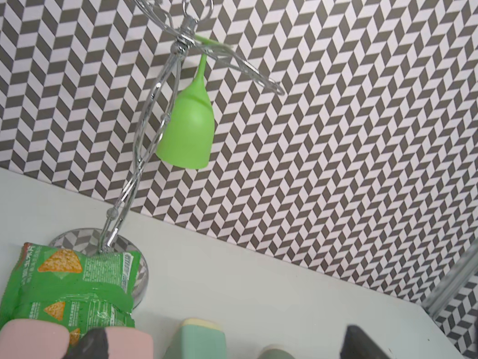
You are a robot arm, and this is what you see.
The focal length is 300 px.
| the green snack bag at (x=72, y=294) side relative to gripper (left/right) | Left |
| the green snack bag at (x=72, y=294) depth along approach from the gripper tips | 16.8 cm |
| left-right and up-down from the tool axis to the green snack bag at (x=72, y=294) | Left 14.6 cm, down 17.7 cm |
